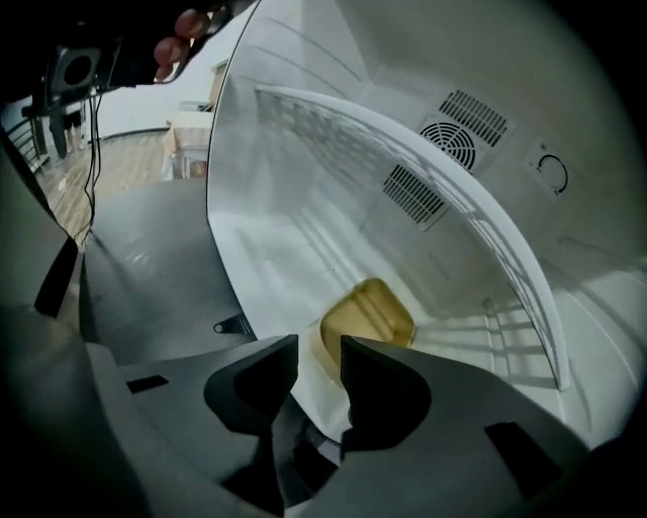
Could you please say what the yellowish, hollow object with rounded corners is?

A small plastic container

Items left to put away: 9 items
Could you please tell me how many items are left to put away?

There are 9 items left to put away.

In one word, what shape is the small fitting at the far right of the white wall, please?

Round

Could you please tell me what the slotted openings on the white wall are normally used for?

They are normally used to let air flow through.

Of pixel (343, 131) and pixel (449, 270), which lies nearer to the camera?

Looks like pixel (449, 270).

